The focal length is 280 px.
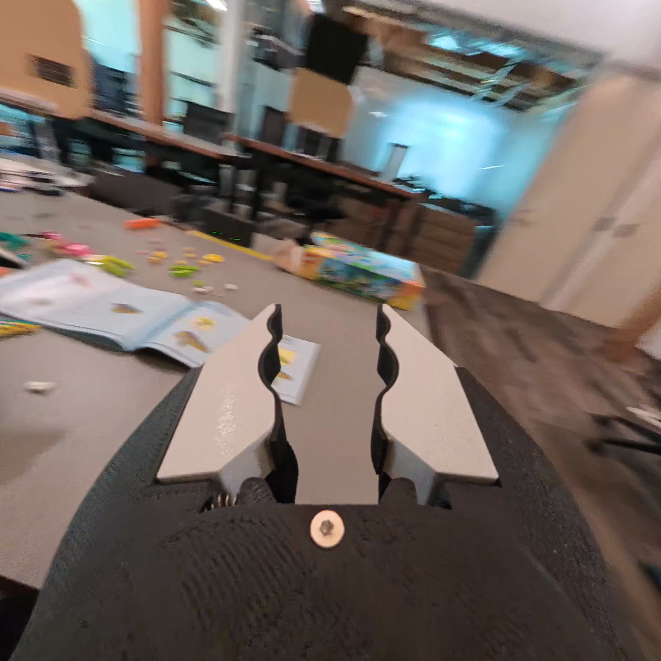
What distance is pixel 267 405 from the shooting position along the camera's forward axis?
7.9 cm

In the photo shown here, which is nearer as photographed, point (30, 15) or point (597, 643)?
point (597, 643)

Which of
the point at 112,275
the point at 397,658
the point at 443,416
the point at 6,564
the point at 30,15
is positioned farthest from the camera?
the point at 30,15

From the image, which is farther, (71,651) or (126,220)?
(126,220)

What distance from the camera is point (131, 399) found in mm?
260

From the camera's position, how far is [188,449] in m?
0.068

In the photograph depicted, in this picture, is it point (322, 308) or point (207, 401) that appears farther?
point (322, 308)

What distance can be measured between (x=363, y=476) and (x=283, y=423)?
0.087 metres

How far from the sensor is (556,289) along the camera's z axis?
3.770 metres

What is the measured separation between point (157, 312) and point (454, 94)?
412.4cm

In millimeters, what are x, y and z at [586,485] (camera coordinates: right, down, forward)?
(1151, 699, 1283)

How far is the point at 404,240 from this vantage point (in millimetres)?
4001

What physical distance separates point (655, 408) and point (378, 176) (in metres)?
2.823

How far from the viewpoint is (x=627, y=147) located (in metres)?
3.054

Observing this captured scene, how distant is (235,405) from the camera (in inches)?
3.13

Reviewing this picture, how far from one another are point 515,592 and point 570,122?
4458 mm

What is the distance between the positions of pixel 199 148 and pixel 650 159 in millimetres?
4410

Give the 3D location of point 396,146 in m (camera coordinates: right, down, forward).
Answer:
(0.532, -1.500, 2.335)

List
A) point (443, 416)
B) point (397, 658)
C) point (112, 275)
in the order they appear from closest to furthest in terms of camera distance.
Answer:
point (397, 658), point (443, 416), point (112, 275)

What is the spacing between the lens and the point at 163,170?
7.870ft

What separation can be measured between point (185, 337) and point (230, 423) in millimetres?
292

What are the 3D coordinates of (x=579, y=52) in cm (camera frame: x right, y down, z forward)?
(241.8, -270.4, 278.9)

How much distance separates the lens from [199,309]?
1.244 ft
